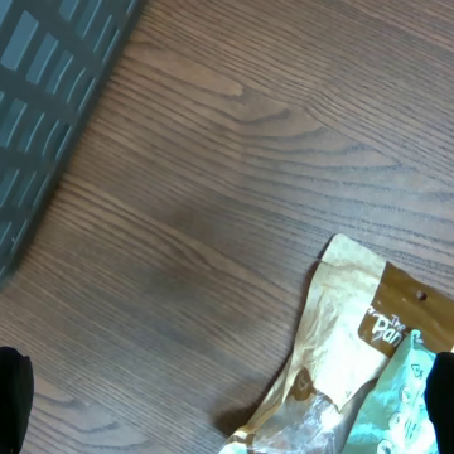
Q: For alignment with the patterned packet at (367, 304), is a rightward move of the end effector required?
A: yep
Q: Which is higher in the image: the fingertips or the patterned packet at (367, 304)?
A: the patterned packet at (367, 304)
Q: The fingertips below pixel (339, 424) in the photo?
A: nope
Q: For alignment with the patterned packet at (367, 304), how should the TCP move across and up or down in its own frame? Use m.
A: right 0.108 m; down 0.111 m
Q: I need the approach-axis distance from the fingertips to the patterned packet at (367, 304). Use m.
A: about 0.176 m
